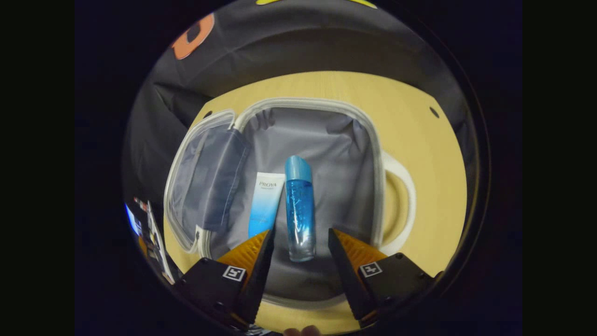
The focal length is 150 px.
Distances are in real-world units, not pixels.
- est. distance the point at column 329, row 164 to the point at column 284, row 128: 0.10m.
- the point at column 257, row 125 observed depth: 0.24m.
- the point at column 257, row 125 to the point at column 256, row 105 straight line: 0.04m.
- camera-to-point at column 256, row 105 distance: 0.22m.
